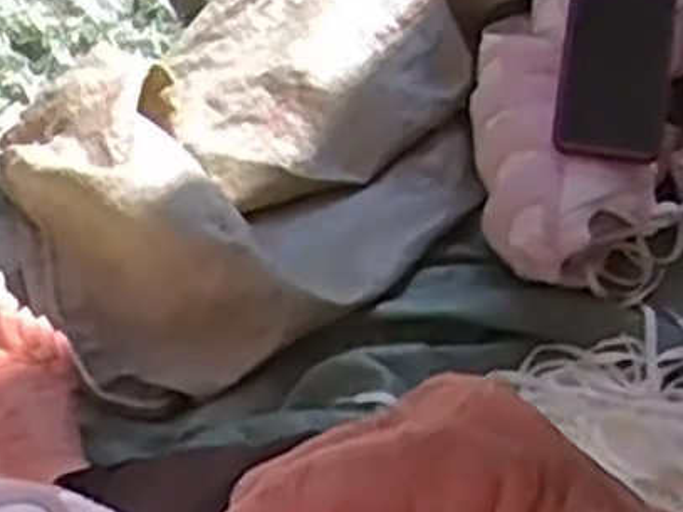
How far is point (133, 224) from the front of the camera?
885 mm

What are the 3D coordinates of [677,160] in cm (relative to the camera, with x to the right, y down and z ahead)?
(27.6, -7.9, 99.1)

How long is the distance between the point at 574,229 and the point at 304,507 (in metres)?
0.73

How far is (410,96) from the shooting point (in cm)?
104.7

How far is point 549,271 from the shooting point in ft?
3.02

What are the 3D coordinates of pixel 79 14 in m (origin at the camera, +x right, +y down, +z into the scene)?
(-0.258, -0.238, 1.126)

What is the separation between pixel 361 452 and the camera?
20.8 centimetres

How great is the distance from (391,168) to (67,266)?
301 millimetres

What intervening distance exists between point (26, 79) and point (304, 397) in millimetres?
426

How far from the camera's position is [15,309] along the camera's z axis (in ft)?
2.73

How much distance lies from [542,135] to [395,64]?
0.18 metres

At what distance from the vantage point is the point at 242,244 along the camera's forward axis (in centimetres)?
87.4

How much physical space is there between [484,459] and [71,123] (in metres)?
0.79

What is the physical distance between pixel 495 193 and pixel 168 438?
1.118ft

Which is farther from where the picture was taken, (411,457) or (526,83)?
(526,83)

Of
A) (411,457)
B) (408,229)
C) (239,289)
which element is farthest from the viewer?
(408,229)

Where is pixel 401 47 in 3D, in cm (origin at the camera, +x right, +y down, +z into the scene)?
(5.4, -18.9, 106.5)

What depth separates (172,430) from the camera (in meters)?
0.89

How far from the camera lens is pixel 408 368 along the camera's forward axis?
0.90 m

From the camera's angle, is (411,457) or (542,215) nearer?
(411,457)

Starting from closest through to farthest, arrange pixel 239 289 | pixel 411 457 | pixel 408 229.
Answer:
pixel 411 457 < pixel 239 289 < pixel 408 229

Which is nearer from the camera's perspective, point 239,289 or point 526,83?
point 239,289

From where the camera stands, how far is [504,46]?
3.297 ft
